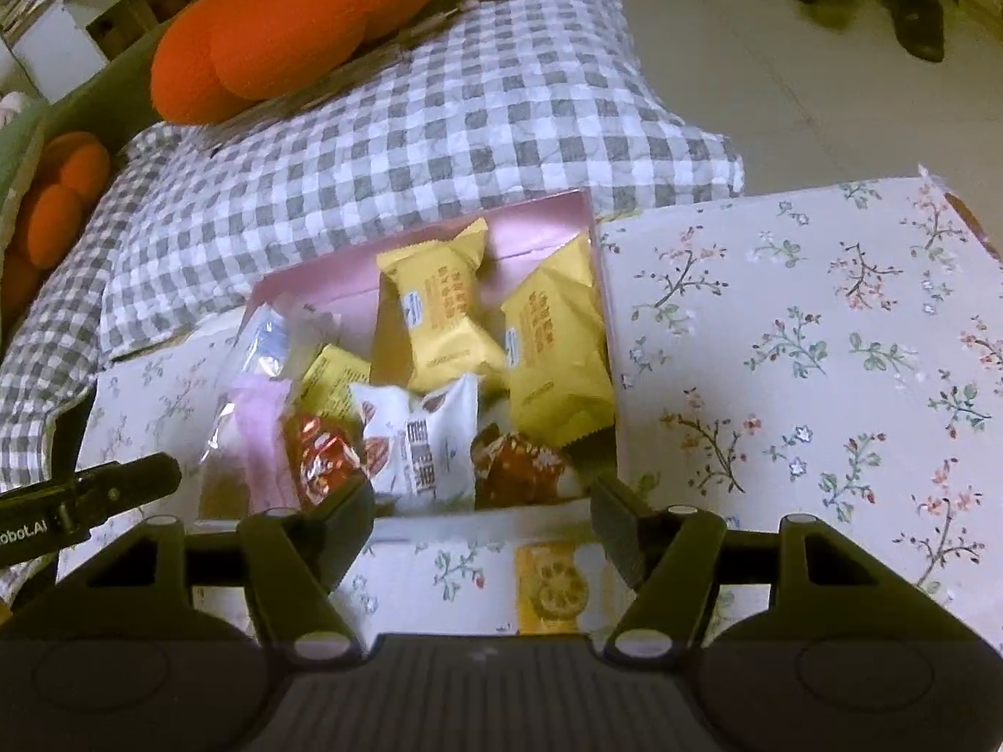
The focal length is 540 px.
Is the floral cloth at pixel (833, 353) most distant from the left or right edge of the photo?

left

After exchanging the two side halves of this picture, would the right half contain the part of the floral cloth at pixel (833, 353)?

no

